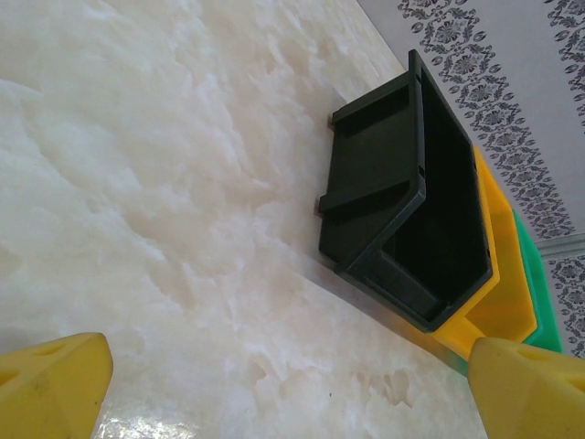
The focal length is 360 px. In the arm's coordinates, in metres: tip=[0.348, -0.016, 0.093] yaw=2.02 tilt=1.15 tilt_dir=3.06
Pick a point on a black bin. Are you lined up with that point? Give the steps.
Black bin: pixel (431, 233)
Where the gripper would land if lowered vertically: (139, 366)
Gap right in the picture ≈ 0.221 m
Gap up in the picture ≈ 0.119 m
Picture right, in the arm's axes = (cos(yaw), sin(yaw)) = (cos(2.02), sin(2.02)) = (-0.434, 0.901)
Picture up, in the arm's axes = (-sin(yaw), cos(yaw)) = (-0.901, -0.434)
Move = gap right × picture right + gap up × picture up = 0.221 × (-0.434, 0.901) + 0.119 × (-0.901, -0.434) = (-0.203, 0.147) m
Target = tip + move = (0.348, -0.016) + (-0.203, 0.147) = (0.145, 0.131) m
Distance to move = √((-0.203)² + 0.147²) = 0.251 m
Lined up (within 0.02 m)? 0.251 ≥ 0.02, so no
